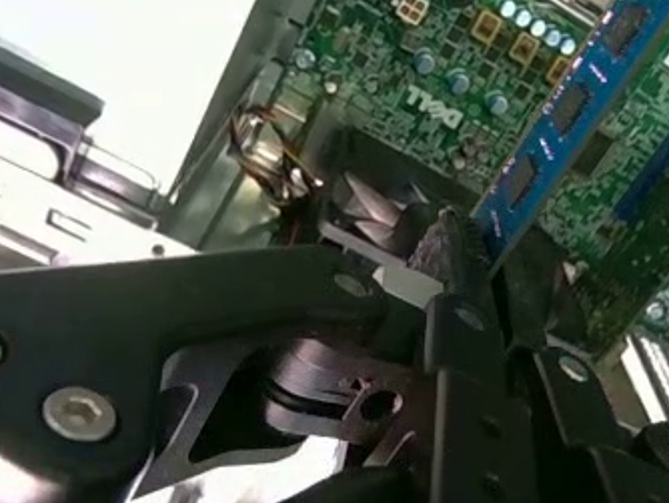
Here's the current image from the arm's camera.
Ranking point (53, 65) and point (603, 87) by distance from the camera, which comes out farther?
point (53, 65)
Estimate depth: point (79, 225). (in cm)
21.2
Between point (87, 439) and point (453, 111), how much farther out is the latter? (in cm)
27.2
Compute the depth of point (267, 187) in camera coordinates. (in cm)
28.5
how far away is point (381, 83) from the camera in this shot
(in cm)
34.4
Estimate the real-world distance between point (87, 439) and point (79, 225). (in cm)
14.6
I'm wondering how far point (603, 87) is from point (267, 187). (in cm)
15.3
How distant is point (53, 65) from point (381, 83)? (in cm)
16.5
